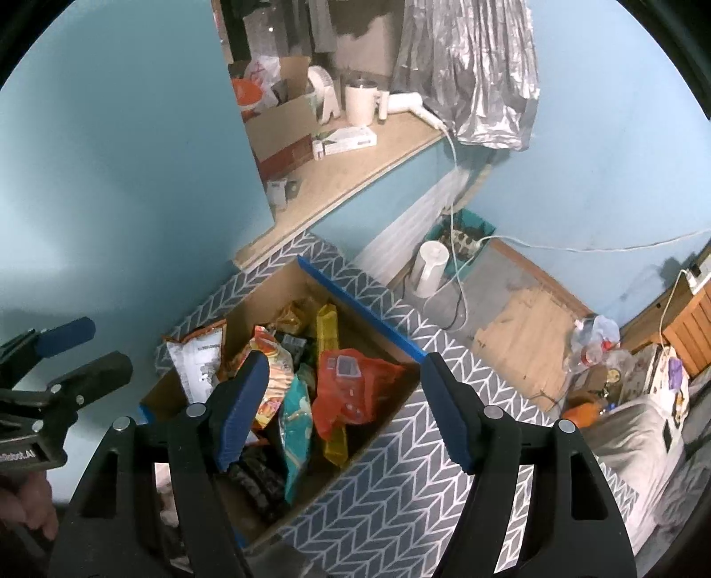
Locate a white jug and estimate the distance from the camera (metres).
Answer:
(429, 269), 1.011 metres

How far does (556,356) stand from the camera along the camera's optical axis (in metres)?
1.003

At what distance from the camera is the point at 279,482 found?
0.275 meters

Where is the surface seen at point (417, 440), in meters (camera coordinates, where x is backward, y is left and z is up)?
(-0.325, -0.100, -0.208)

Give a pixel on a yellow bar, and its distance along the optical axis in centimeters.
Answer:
(329,329), 35.4 centimeters

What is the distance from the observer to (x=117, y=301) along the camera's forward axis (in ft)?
1.043

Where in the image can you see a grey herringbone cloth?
(391, 480)

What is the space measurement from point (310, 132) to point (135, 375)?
2.029 feet

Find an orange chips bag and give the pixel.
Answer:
[271, 360]

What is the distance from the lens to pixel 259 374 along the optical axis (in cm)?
10.5

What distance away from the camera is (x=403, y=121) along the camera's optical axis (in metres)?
0.715

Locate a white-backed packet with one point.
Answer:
(196, 360)

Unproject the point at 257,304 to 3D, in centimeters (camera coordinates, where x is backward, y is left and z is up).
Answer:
(-35.8, 11.6, -2.3)

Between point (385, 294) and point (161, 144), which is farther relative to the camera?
point (385, 294)

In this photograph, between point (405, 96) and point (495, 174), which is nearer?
point (405, 96)

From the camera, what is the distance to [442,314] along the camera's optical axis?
1.178 meters

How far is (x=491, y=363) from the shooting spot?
3.416 feet

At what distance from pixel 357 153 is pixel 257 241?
1.111ft

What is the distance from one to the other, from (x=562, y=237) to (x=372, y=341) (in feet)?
3.904

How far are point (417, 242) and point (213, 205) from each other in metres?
0.995

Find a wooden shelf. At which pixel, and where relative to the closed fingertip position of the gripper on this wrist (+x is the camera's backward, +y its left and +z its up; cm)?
(356, 174), offset (-43.9, -2.5, 28.6)

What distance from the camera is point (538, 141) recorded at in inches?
30.91
